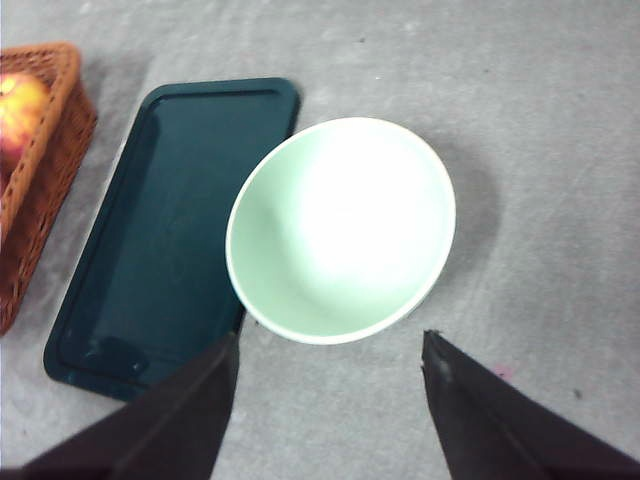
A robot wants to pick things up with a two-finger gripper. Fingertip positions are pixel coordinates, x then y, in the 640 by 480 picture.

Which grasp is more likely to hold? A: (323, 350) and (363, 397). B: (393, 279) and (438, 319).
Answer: B

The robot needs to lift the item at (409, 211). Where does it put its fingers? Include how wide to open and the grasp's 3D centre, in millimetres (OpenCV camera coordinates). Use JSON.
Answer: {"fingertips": [[222, 248], [302, 245]], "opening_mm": 61, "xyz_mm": [-46, 5, 308]}

